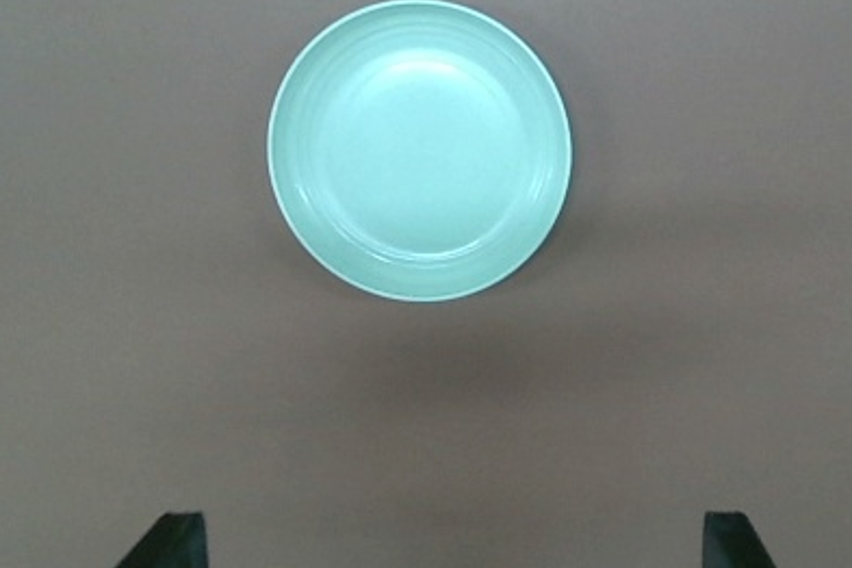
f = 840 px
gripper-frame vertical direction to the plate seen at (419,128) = up
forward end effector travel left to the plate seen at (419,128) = 41 cm
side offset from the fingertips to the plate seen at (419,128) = 5 cm to the left
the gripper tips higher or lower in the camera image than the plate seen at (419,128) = lower
